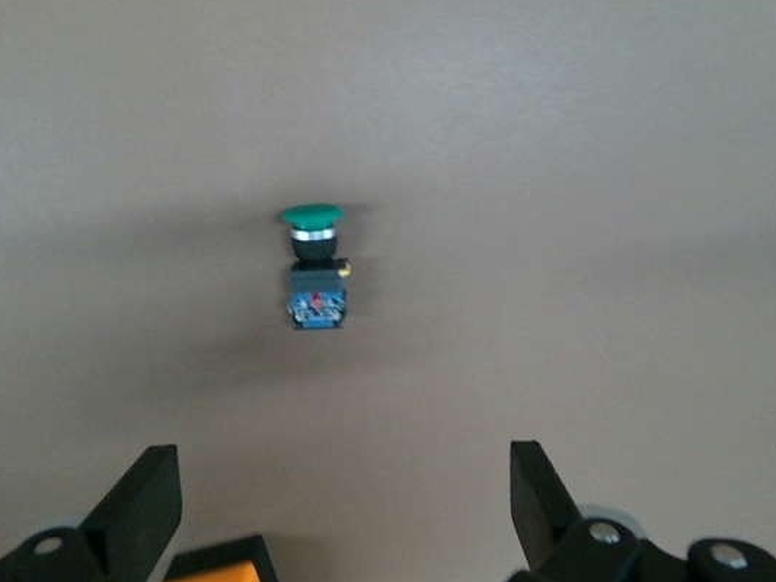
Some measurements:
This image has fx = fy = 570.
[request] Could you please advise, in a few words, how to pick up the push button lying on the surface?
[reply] Grip its body gently from the sides.
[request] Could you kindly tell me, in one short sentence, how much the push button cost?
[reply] I'm sorry, but the photo can't show its price.
[request] Robot, is the orange box located at (220, 565) under 500 mm from your finger tips? Reply YES or NO.
[reply] YES
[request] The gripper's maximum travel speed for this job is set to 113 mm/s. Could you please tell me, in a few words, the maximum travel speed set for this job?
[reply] 113 mm/s
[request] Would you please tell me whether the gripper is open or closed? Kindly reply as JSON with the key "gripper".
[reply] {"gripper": "open"}
